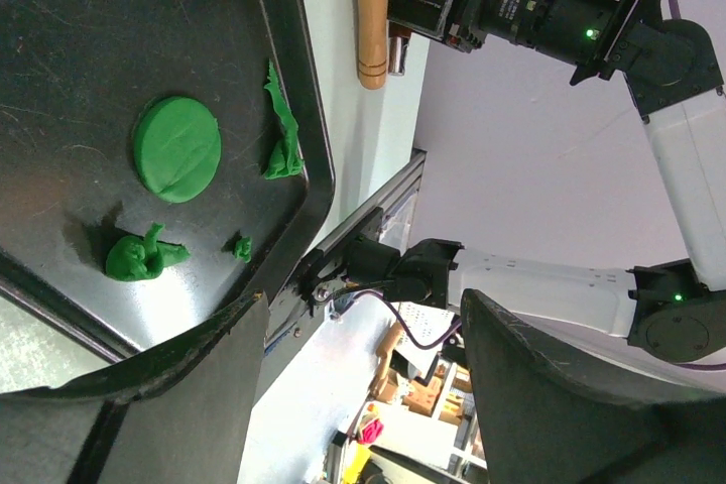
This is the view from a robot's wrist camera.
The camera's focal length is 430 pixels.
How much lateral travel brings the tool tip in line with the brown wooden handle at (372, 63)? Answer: right 0.2 inches
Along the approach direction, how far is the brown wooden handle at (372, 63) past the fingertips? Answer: 13.1 inches
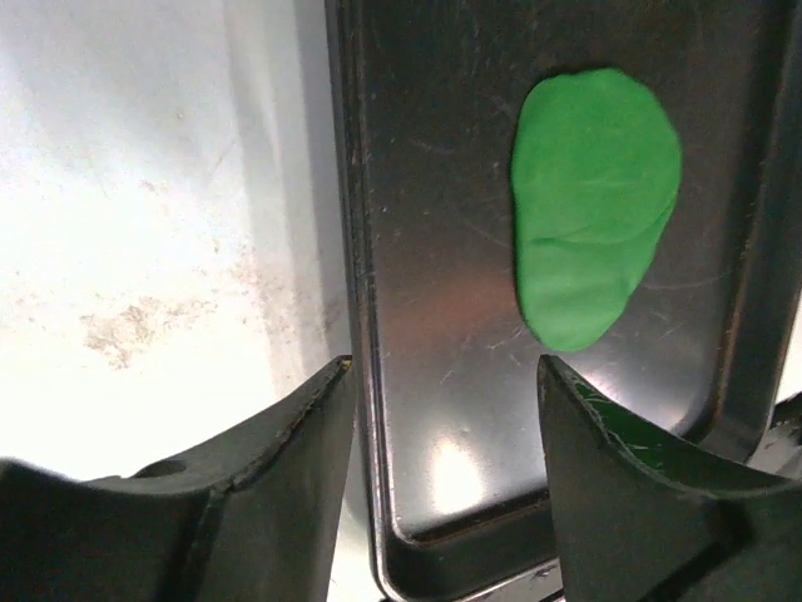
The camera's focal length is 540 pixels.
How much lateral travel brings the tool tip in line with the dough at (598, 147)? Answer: right 2.4 inches
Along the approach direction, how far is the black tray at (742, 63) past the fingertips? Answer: 6.3 inches
